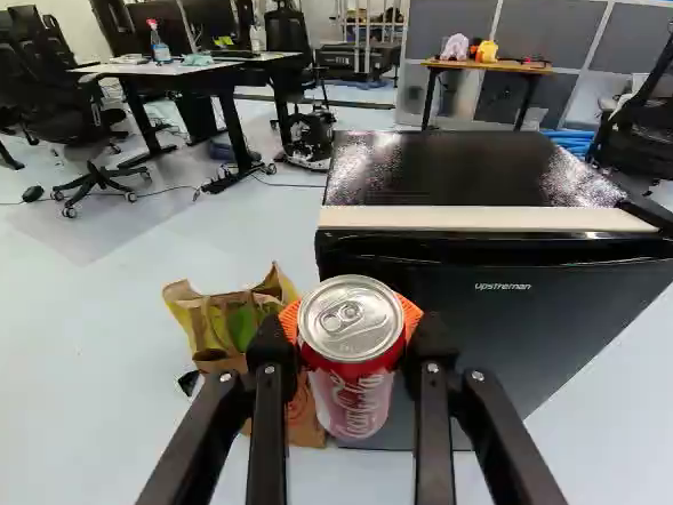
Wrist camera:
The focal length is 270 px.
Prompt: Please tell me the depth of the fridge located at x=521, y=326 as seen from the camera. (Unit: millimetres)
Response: 382 mm

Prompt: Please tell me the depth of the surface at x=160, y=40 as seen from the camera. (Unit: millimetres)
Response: 1785 mm

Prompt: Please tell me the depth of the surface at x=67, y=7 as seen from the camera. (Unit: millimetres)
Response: 4144 mm

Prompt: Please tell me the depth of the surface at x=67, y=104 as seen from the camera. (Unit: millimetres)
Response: 1585 mm

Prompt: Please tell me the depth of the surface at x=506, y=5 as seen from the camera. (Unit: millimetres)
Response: 2272 mm

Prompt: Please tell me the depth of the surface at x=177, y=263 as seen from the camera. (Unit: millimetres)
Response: 1530 mm

